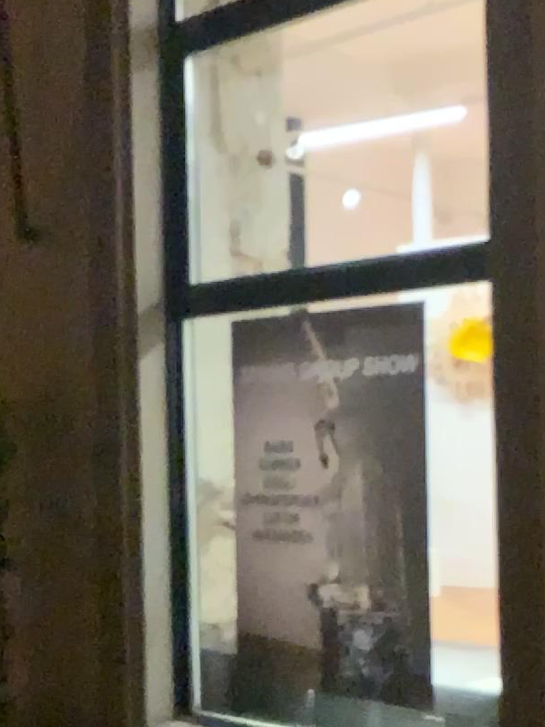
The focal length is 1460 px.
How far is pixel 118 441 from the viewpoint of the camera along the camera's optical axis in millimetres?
4728

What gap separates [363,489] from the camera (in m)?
4.16

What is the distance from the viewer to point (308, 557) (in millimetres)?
4295

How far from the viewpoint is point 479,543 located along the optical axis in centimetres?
375

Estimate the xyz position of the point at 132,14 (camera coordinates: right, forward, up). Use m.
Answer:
(-0.45, 4.77, 1.13)

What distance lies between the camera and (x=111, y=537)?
4778mm

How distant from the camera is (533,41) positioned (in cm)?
339

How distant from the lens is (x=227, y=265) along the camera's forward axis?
4769 mm

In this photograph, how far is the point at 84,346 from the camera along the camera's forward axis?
4.90 m

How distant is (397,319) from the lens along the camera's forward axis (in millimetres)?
4113
